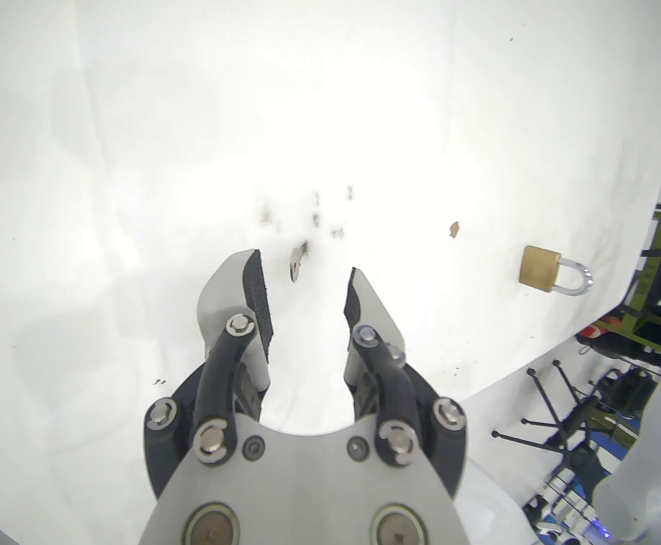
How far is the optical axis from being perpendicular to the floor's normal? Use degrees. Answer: 57
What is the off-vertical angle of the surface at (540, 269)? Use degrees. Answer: 7
